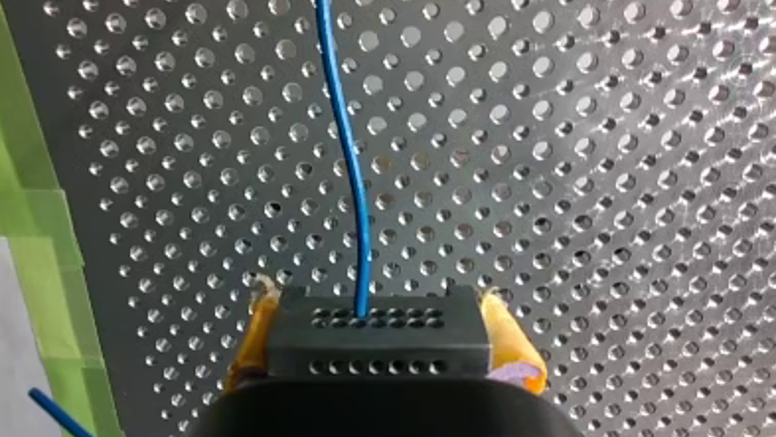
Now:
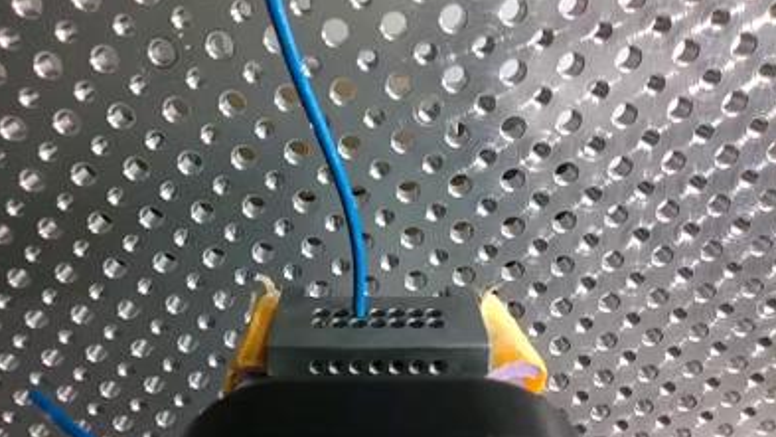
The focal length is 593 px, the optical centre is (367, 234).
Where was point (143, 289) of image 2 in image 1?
hidden
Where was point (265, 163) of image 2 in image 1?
[406, 273]
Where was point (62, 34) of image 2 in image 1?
[284, 191]
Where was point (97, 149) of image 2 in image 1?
[295, 261]
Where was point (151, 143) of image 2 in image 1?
[331, 258]
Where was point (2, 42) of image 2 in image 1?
[246, 194]
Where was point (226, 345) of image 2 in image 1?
hidden
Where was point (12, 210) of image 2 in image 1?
[233, 297]
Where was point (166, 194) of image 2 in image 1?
[336, 291]
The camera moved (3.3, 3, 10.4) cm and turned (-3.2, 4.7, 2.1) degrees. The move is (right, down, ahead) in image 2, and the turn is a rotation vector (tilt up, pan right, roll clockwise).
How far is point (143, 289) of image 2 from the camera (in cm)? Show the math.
Match in image 1: hidden, so can't triangulate
Estimated depth ≈ 24.8 cm
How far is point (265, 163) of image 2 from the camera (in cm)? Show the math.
Match in image 1: (406, 273)
Lens distortion: small
Without the rotation = (406, 273) rotated by (3.2, -4.7, -2.1) degrees = (358, 239)
Parallax in x = 358 - 265 = 93 px
Pixels from centre = 358 - 367 = -9 px
Depth = (focal length * move right - pixels from centre * move ahead) / parallax = (593 * 3.3 - (-9) * 10.4) / 93 = (1956.9 - (-93.6)) / 93 = 2050.5 / 93 = 22.0 cm
